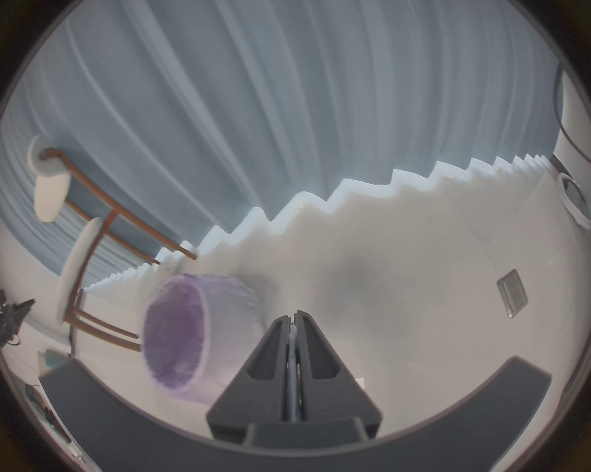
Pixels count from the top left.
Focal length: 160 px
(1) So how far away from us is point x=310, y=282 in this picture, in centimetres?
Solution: 44.2 centimetres
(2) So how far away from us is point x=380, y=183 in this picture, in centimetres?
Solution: 51.7 centimetres
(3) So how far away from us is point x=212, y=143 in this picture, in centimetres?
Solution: 39.8 centimetres
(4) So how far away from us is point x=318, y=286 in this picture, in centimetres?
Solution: 42.9 centimetres
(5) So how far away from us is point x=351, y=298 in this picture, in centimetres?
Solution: 38.4 centimetres
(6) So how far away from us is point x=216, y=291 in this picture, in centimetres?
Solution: 25.5 centimetres
